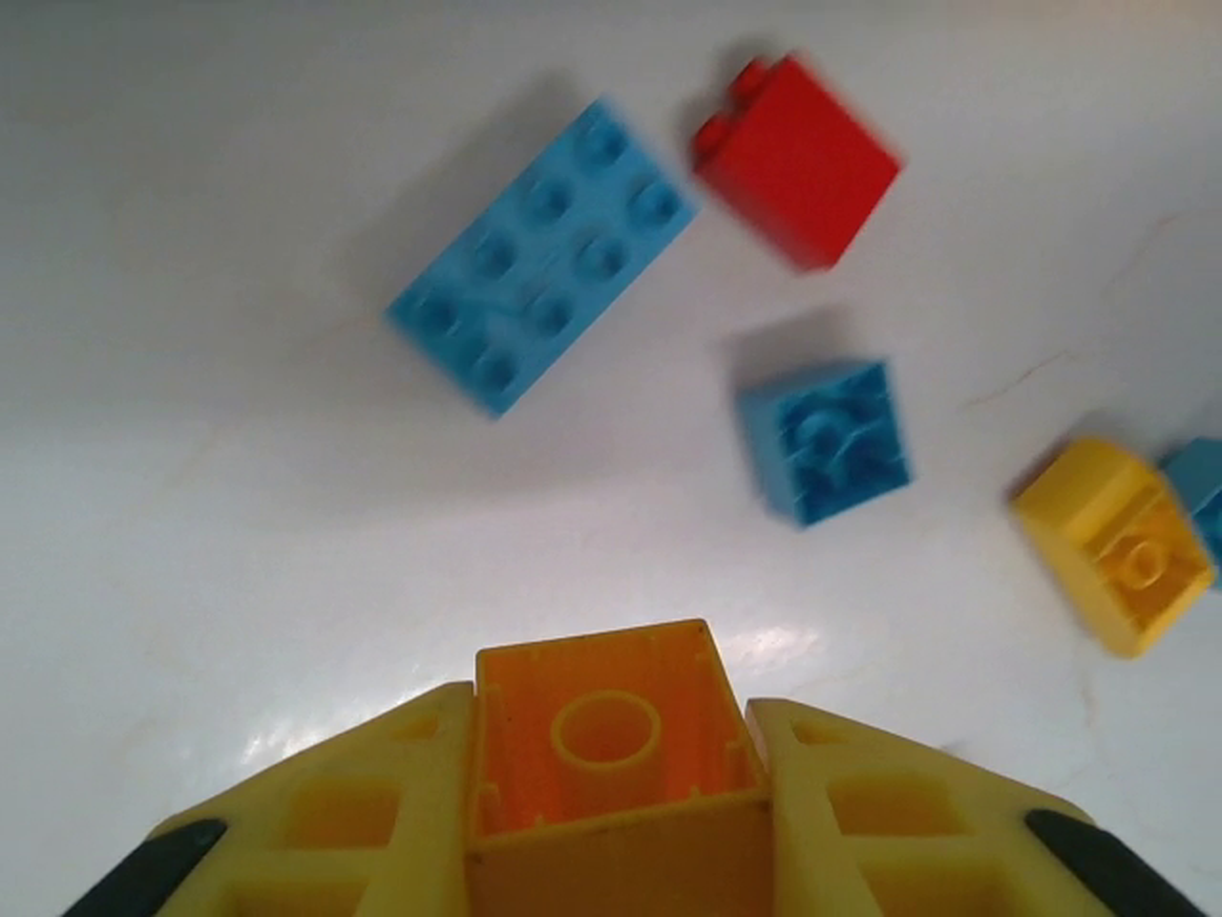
> What's the real length of the yellow lego at [1100, 514], longest dimension (cm)? Return JSON.
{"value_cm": 5.7}
> Any idea how wide the small blue brick at [592, 211] is (cm)? Return JSON.
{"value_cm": 3.0}
> Who's closer to the camera, the yellow lego at [1100, 514] or the small blue brick at [592, 211]? Return JSON.
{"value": "small blue brick"}
> How far does the small blue brick at [592, 211] extend at its longest (cm)? Return JSON.
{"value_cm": 6.2}
